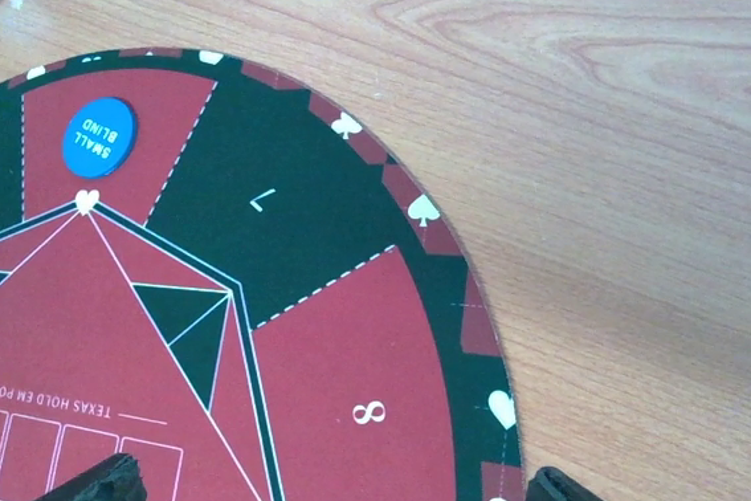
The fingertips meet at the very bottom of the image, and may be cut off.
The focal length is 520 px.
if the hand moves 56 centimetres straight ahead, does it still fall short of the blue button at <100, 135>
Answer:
no
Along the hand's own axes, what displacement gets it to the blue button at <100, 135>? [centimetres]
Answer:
Go 13.7 centimetres to the left, 2.3 centimetres up and 23.6 centimetres forward.
